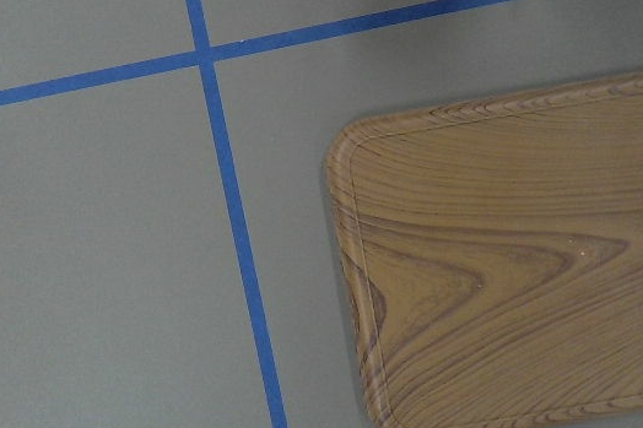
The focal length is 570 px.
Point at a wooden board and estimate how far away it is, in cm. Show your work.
Pixel: (506, 225)
Edge pixels: (496, 98), (550, 423)
Apparent size = √((550 − 496)² + (423 − 98)²) = 329 px
Actual size ≈ 21.4 cm
Depth = focal length × actual size ÷ apparent size = 570 × 21.4 ÷ 329 = 37.1 cm
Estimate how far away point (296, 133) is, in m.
0.384
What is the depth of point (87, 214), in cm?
38.6
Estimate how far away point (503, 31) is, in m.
0.381
